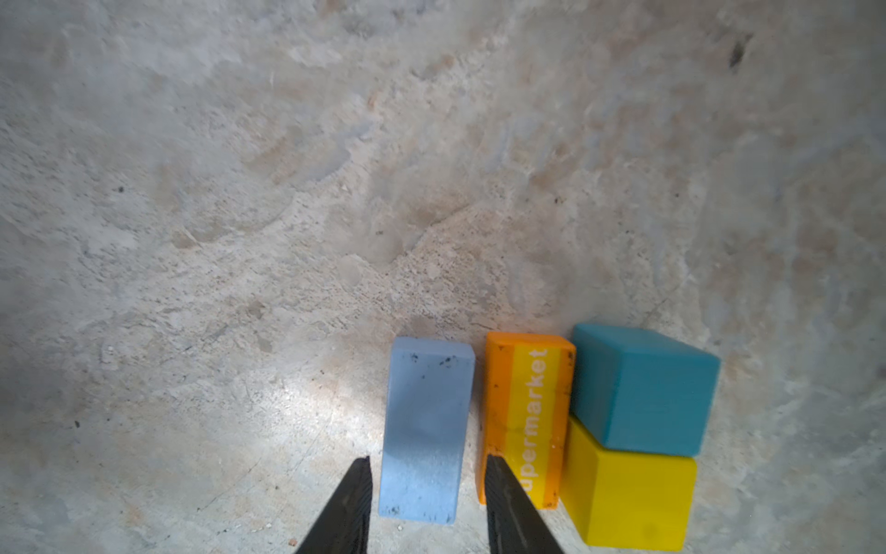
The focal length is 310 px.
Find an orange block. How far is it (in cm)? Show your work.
Location: (527, 418)
Edge pixels: (484, 417), (567, 424)
Apparent size = sqrt((567 - 484)**2 + (424 - 417)**2) = 83 px
Actual size ~ 2.9 cm
Distance = focal length * actual size / apparent size = 310 * 2.9 / 83 = 10.8 cm
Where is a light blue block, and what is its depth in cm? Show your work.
Location: (424, 431)
Edge pixels: (384, 426), (465, 435)
Apparent size = sqrt((465 - 384)**2 + (435 - 426)**2) = 81 px
Actual size ~ 2.7 cm
Distance = focal length * actual size / apparent size = 310 * 2.7 / 81 = 10.3 cm
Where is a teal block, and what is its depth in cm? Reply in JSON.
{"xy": [642, 389], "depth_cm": 9.0}
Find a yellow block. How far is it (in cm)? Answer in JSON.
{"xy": [628, 494], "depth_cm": 9.5}
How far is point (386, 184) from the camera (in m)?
0.111
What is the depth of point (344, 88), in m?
0.107
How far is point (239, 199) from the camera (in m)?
0.113
